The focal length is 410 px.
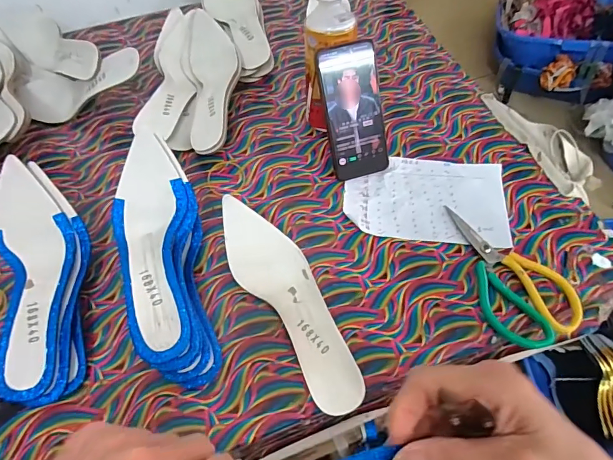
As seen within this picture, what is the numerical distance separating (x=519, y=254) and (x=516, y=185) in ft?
0.370

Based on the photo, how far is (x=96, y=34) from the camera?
756 millimetres

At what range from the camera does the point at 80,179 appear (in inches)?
22.27

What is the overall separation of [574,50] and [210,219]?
1565 millimetres

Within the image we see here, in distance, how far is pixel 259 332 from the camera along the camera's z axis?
44.9 cm

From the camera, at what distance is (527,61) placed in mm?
1593

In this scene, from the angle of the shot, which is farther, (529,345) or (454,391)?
(529,345)

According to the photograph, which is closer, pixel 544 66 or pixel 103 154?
pixel 103 154

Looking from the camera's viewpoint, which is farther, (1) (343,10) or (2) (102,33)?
(2) (102,33)

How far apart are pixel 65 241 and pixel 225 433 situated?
28.0 cm

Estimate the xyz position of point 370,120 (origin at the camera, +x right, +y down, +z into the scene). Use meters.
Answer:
(0.083, -0.142, 0.536)

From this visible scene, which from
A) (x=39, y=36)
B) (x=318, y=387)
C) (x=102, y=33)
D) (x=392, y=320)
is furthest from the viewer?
(x=102, y=33)

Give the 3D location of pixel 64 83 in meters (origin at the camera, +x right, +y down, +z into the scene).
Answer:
(-0.378, -0.229, 0.646)

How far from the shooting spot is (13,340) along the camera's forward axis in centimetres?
40.6

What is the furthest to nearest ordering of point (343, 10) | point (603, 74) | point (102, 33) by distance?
point (603, 74), point (102, 33), point (343, 10)

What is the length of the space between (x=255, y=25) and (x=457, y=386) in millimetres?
644

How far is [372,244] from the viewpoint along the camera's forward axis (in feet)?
1.652

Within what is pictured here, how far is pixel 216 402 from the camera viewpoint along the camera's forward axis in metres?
0.405

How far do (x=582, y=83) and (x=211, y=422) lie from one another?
1787 mm

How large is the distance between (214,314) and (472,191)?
0.365 meters

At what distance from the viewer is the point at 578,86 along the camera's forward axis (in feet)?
5.147

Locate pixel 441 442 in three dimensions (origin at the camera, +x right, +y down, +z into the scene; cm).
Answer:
(7.0, 11.0, 21.2)

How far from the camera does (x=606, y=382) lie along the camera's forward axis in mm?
960
